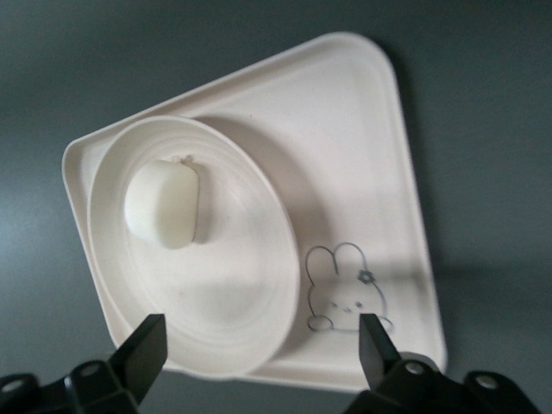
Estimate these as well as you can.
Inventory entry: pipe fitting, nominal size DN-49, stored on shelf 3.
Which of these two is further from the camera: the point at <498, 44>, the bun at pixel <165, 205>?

the bun at pixel <165, 205>

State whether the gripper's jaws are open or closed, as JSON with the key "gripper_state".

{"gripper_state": "open"}

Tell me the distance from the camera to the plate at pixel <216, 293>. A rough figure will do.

28 cm

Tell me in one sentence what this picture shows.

A rounded white item sits in a round, pale dish on a cream tray decorated with a line-drawn bunny, with two black gripper fingers at the bottom edge.

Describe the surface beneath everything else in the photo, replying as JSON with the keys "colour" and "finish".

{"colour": "dark grey", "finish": "smooth"}

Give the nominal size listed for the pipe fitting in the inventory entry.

The nominal size listed is DN-49.

